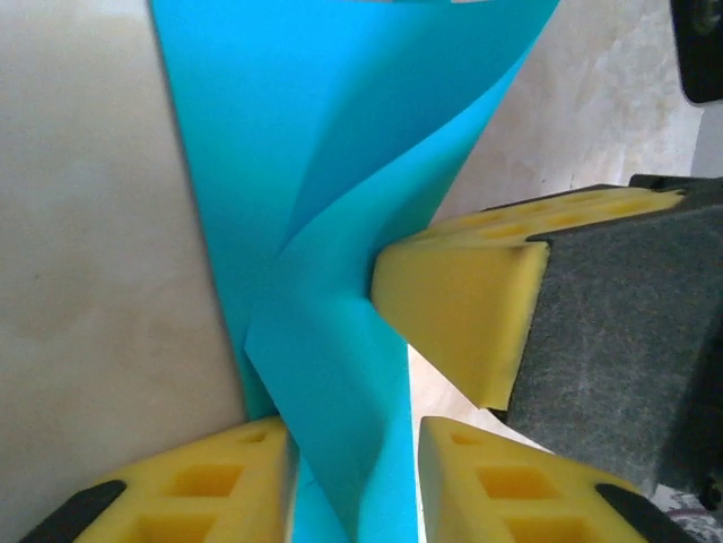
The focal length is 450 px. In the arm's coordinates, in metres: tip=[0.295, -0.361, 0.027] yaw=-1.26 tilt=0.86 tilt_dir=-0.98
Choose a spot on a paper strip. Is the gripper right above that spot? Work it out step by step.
Paper strip: pixel (353, 475)
Spot straight below the gripper: (342, 429)
Gap right in the image ≈ 0.001 m
Gap up in the image ≈ -0.011 m
Image right, in the arm's axes = (cos(yaw), sin(yaw)) = (cos(-1.26), sin(-1.26)) = (0.306, -0.952)
Image up, in the arm's axes = (-sin(yaw), cos(yaw)) = (0.952, 0.306)
Move = gap right * image right + gap up * image up = 0.001 * (0.306, -0.952) + (-0.011) * (0.952, 0.306) = (-0.010, -0.004) m
New position = tip + move = (0.295, -0.361) + (-0.010, -0.004) = (0.285, -0.365) m
Length of the move = sqrt((-0.010)^2 + (-0.004)^2) = 0.011 m
Lined up (within 0.02 m)? 0.011 < 0.02, so yes
